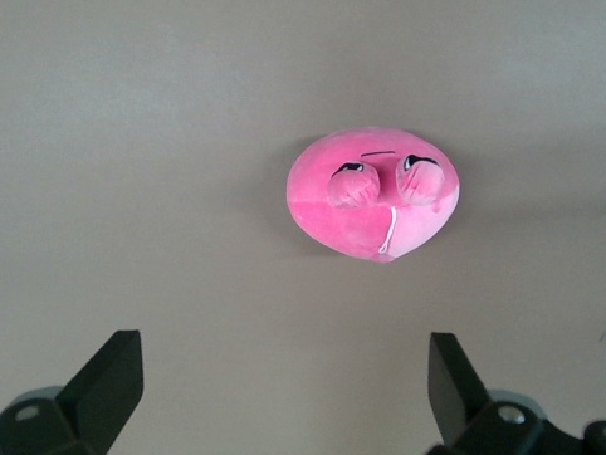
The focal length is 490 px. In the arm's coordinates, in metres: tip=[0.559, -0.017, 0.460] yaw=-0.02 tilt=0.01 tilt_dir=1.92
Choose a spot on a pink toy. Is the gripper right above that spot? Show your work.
Pink toy: pixel (371, 191)
Spot straight below the gripper: (307, 209)
Gap right in the image ≈ 0.060 m
Gap up in the image ≈ 0.026 m
Image right, in the arm's axes = (cos(yaw), sin(yaw)) = (cos(-0.02), sin(-0.02)) = (1.000, -0.020)
Image up, in the arm's axes = (-sin(yaw), cos(yaw)) = (0.020, 1.000)
Move = gap right × image right + gap up × image up = 0.060 × (1.000, -0.020) + 0.026 × (0.020, 1.000) = (0.061, 0.025) m
Goal = tip + move = (0.559, -0.017) + (0.061, 0.025) = (0.620, 0.008) m
Distance to move = √(0.061² + 0.025²) = 0.066 m
Lined up (within 0.02 m)? 0.066 ≥ 0.02, so no
